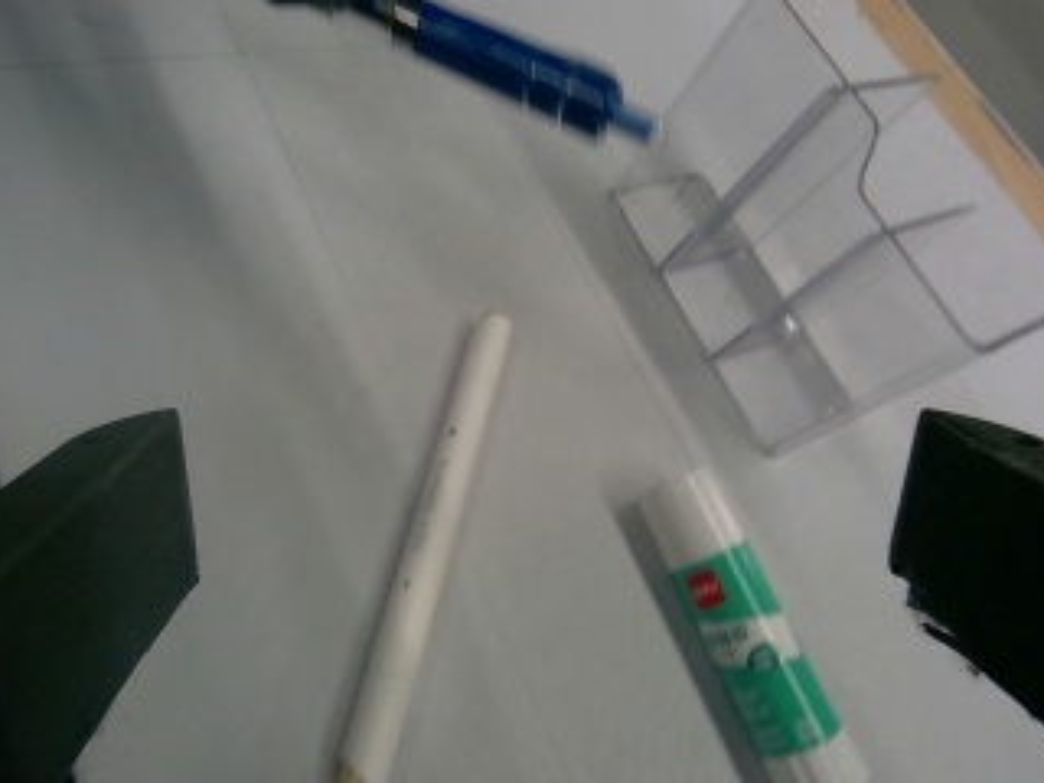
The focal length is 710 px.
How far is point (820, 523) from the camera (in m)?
0.258
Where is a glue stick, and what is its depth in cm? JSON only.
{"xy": [748, 628], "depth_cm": 20.2}
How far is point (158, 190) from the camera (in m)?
0.228
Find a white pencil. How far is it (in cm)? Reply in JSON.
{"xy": [429, 539], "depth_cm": 19.7}
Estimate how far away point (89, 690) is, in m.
0.069
